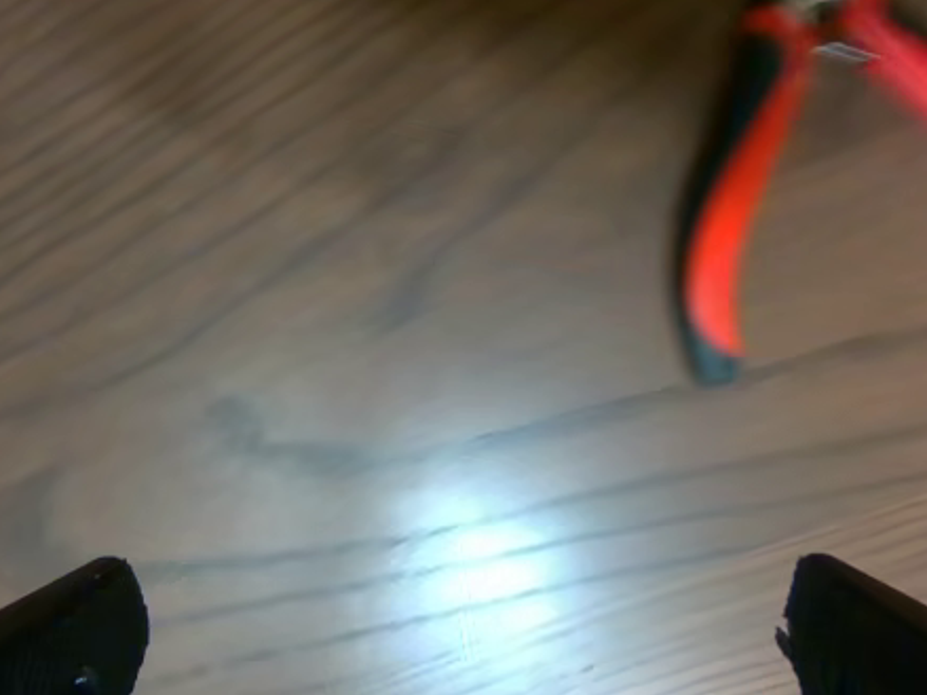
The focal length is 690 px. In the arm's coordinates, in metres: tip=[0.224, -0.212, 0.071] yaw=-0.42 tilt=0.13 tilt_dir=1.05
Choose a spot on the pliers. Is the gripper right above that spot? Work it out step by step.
Pliers: pixel (803, 24)
Where the gripper would land: (449, 400)
Gap right in the image ≈ 0.072 m
Gap up in the image ≈ 0.087 m
Image right, in the arm's axes = (cos(yaw), sin(yaw)) = (cos(-0.42), sin(-0.42)) = (0.913, -0.408)
Image up, in the arm's axes = (-sin(yaw), cos(yaw)) = (0.408, 0.913)
Move = gap right × image right + gap up × image up = 0.072 × (0.913, -0.408) + 0.087 × (0.408, 0.913) = (0.101, 0.050) m
Target = tip + move = (0.224, -0.212) + (0.101, 0.050) = (0.325, -0.162) m
Distance to move = √(0.101² + 0.050²) = 0.113 m
Lined up (within 0.02 m)? 0.113 ≥ 0.02, so no
